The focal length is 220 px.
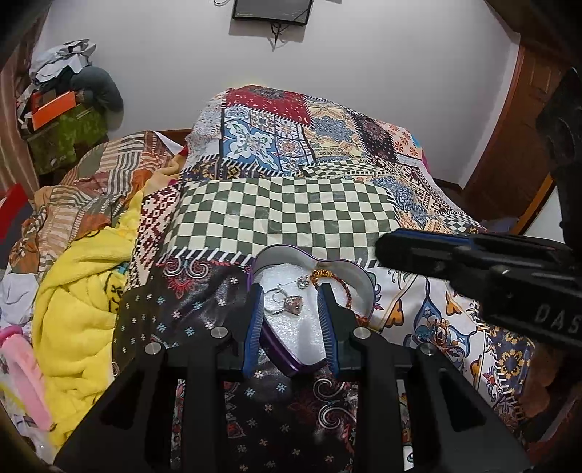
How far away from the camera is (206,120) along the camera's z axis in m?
0.446

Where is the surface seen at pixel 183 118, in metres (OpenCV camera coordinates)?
(-0.672, -0.719, 1.139)

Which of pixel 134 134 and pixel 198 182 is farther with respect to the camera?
pixel 134 134

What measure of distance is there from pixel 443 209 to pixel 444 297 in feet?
1.308

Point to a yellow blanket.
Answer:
(79, 291)

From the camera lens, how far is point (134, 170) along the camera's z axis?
0.577 meters

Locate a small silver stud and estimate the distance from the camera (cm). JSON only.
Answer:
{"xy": [302, 281], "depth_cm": 17.1}

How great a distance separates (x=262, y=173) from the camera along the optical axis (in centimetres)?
40.1

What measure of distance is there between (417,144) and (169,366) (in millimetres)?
894

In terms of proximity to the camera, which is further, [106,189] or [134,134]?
[134,134]

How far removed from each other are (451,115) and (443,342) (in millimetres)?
1932

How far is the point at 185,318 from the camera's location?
148 millimetres

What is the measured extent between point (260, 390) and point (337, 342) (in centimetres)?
9.2

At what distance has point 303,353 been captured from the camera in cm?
12.5

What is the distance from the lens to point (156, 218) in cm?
24.5

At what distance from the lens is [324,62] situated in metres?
1.016

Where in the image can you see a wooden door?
(516, 146)

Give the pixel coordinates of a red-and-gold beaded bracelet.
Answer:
(343, 287)

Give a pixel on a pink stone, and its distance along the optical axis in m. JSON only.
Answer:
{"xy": [287, 304], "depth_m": 0.157}

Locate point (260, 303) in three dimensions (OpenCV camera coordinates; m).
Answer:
(-0.015, 0.033, 0.103)

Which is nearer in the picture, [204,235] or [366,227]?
[204,235]

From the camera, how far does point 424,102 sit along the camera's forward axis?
1223 mm
